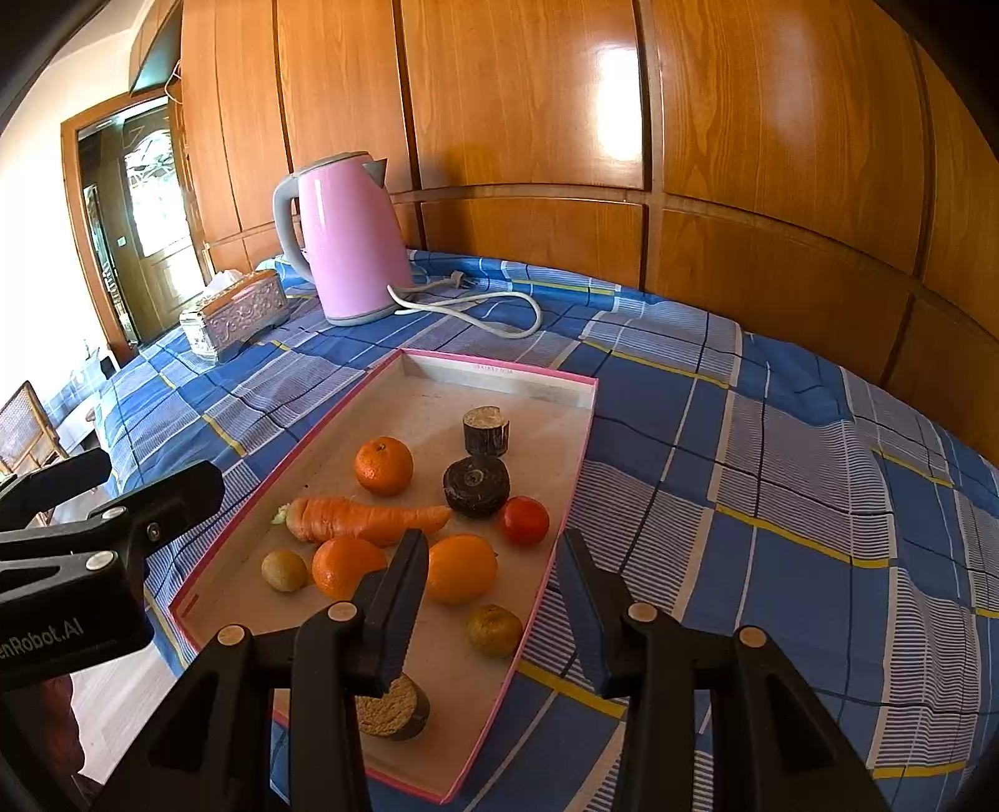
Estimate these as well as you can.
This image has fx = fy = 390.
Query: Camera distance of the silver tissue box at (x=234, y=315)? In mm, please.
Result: About 481 millimetres from the camera.
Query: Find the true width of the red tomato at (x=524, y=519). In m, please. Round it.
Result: About 0.03 metres across.
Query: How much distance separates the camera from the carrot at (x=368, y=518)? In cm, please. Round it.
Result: Estimated at 21 centimetres.
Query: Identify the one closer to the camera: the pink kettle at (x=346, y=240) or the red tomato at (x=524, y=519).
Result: Looks like the red tomato.
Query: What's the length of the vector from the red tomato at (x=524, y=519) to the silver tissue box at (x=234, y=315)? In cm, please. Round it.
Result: Approximately 55 centimetres.
